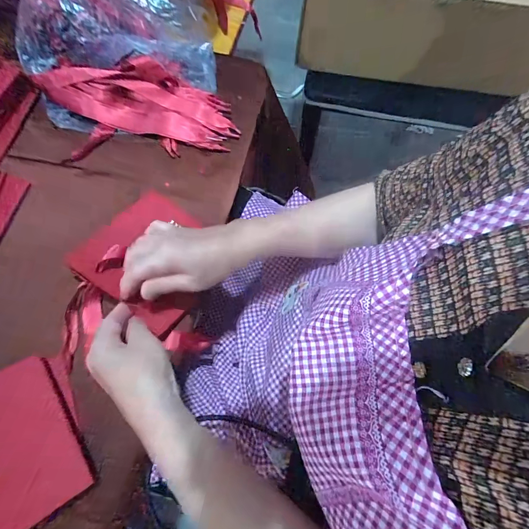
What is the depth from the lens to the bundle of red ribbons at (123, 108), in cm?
45.0
